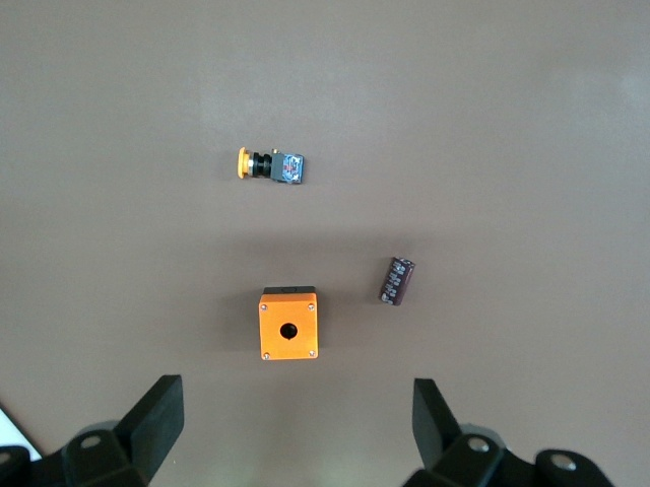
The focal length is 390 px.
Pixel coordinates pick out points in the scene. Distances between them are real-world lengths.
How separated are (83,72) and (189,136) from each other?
0.145 metres

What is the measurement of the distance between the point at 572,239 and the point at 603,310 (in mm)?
126

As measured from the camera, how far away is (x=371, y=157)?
515 millimetres

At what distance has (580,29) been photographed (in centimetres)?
49.5

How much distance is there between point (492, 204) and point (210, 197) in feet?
1.243

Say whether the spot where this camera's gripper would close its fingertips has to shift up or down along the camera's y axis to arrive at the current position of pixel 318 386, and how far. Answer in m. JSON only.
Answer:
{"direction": "down", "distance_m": 0.149}

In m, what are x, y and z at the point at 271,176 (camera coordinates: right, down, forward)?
(-0.069, -0.085, 0.487)

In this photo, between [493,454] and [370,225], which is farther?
[370,225]

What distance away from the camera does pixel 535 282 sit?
22.20 inches

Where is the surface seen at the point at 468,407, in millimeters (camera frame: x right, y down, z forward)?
(217, 250, 601)

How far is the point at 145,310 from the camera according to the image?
543mm

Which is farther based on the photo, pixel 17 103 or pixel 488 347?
pixel 488 347

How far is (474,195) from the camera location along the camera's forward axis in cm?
53.2

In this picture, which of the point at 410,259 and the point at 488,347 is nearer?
the point at 410,259

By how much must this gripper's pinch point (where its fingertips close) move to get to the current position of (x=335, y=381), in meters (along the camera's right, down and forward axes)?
(0.023, 0.143, 0.417)

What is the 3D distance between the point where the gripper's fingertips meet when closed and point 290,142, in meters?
0.393

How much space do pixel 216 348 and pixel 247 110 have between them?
330 mm

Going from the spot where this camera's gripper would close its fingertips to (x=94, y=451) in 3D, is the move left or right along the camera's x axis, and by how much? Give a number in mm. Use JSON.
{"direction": "left", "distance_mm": 50}

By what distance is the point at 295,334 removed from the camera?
50.4 centimetres

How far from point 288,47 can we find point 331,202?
7.85 inches

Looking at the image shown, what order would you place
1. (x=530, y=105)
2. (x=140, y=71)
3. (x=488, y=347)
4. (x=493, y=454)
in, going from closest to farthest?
(x=493, y=454)
(x=140, y=71)
(x=530, y=105)
(x=488, y=347)

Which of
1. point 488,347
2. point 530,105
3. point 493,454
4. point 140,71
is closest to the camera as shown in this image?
point 493,454

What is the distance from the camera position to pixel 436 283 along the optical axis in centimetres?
55.6

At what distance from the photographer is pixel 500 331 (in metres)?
0.577

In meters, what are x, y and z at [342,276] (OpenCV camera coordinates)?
(0.021, 0.044, 0.547)

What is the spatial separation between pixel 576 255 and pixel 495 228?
130 millimetres

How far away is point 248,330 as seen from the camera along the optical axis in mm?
557
